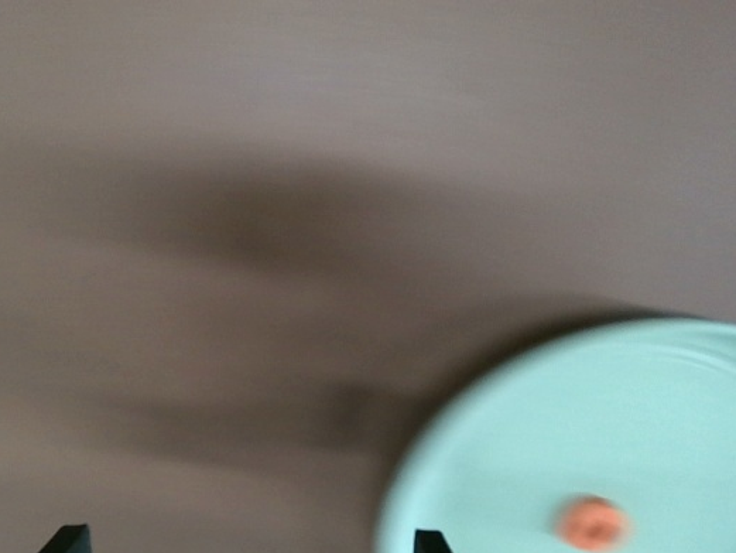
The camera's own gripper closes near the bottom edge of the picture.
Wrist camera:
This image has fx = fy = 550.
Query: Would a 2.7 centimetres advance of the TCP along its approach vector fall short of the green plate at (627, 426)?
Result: Yes.
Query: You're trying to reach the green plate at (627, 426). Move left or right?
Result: right
